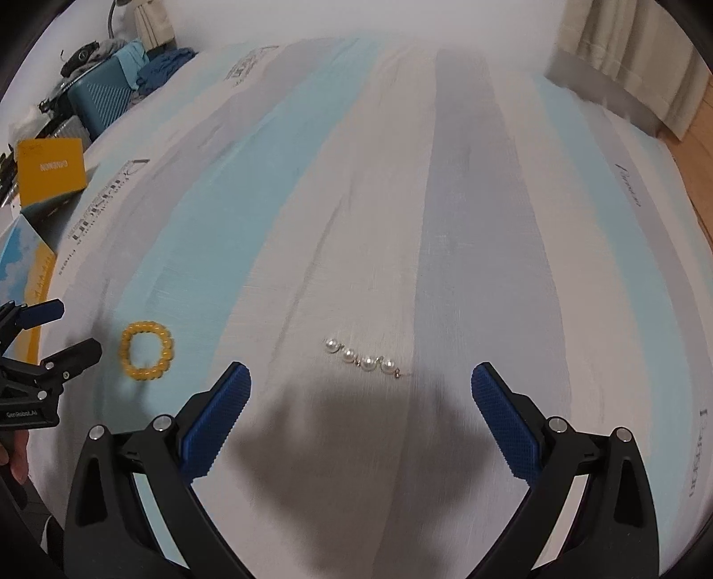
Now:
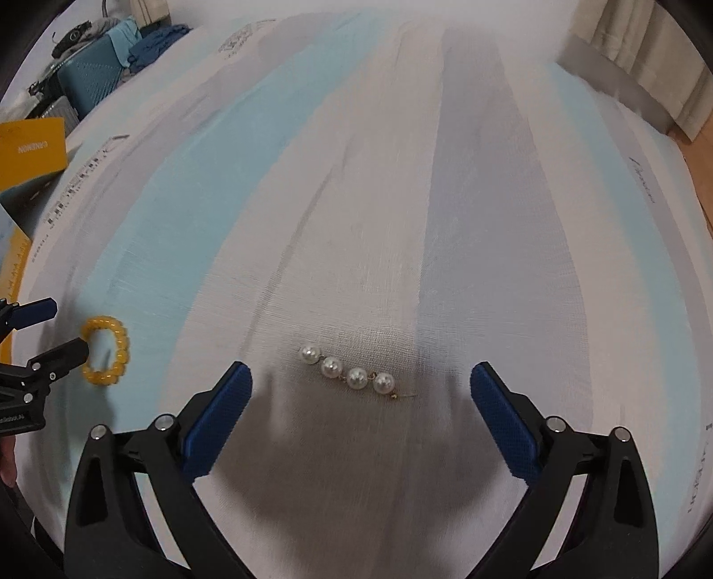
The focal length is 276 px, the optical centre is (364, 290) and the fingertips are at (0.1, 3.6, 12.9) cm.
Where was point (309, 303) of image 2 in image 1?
[329, 306]
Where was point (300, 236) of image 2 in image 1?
[319, 254]
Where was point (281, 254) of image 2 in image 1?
[306, 268]
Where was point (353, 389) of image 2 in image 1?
[365, 369]
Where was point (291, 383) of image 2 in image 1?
[316, 368]
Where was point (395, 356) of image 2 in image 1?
[397, 344]
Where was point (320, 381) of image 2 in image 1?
[340, 366]
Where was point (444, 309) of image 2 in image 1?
[436, 308]
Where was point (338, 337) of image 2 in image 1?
[353, 330]
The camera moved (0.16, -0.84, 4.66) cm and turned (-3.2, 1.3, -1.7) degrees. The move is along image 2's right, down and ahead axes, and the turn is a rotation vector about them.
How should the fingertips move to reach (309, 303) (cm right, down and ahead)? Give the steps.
Same point in image 1: (329, 306)
Lens distortion: small
Without the rotation = (329, 306) rotated by (3.2, -1.3, 1.7) degrees = (322, 289)
Disparity in y = 289 - 303 = -14 px
Pixels from centre = 289 - 290 = -1 px
Depth = (focal length · move down - pixels from centre · move ahead) / disparity = (276 · (-0.84) - (-1) · 4.66) / (-14) = (-231.84 - (-4.66)) / (-14) = -227.18 / (-14) = 16.2 cm
Right of the camera = (x - centre x) · depth / focal length = (309 - 364) · 16.2 / 276 = -3.2 cm
Down from the camera = (y - centre y) · depth / focal length = (303 - 290) · 16.2 / 276 = 0.8 cm
Offset = (right, down, depth) - fingertips = (-3.2, 0.8, 16.2) - (0.1, 3.6, 12.9) = (-3.3, -2.8, 3.3) cm
Between the fingers? no
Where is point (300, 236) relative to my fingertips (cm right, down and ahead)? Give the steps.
Same point in image 1: (319, 254)
Lens distortion: too large to triangulate
Estimated depth ≈ 18.5 cm
Right of the camera ≈ -4.5 cm
Down from the camera ≈ -3.7 cm
Offset = (right, down, depth) - fingertips = (-4.5, -3.7, 18.5) - (0.1, 3.6, 12.9) = (-4.6, -7.3, 5.6) cm
Between the fingers? no
